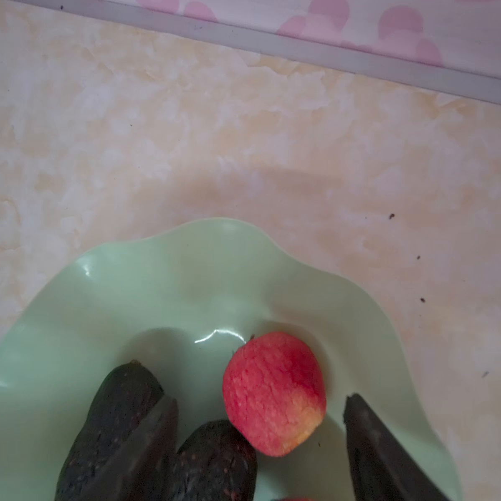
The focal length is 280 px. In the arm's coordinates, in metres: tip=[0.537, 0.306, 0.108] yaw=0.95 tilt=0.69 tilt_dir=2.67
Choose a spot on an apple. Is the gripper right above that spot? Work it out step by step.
Apple: pixel (274, 393)
Spot straight below the gripper: (265, 383)
Error right in the image ~ 0.005 m
Error up in the image ~ -0.004 m
Image right, in the arm's axes = (cos(yaw), sin(yaw)) = (cos(0.95), sin(0.95)) = (0.582, 0.813)
Image up, in the arm's axes = (-sin(yaw), cos(yaw)) = (-0.813, 0.582)
Move = error right * image right + error up * image up = 0.005 * (0.582, 0.813) + (-0.004) * (-0.813, 0.582) = (0.006, 0.002) m
Goal = tip + move = (0.537, 0.306) + (0.006, 0.002) = (0.543, 0.308) m
Distance to move = sqrt(0.006**2 + 0.002**2) = 0.006 m
Lined up (within 0.02 m)? 0.006 < 0.02, so yes
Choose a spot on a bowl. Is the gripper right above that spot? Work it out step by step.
Bowl: pixel (128, 286)
Spot straight below the gripper: (265, 383)
Error right in the image ~ -0.072 m
Error up in the image ~ 0.043 m
Image right, in the arm's axes = (cos(yaw), sin(yaw)) = (cos(0.95), sin(0.95)) = (0.582, 0.813)
Image up, in the arm's axes = (-sin(yaw), cos(yaw)) = (-0.813, 0.582)
Move = error right * image right + error up * image up = -0.072 * (0.582, 0.813) + 0.043 * (-0.813, 0.582) = (-0.077, -0.034) m
Goal = tip + move = (0.537, 0.306) + (-0.077, -0.034) = (0.460, 0.272) m
Distance to move = sqrt((-0.077)**2 + (-0.034)**2) = 0.084 m
Lined up (within 0.02 m)? 0.084 >= 0.02, so no
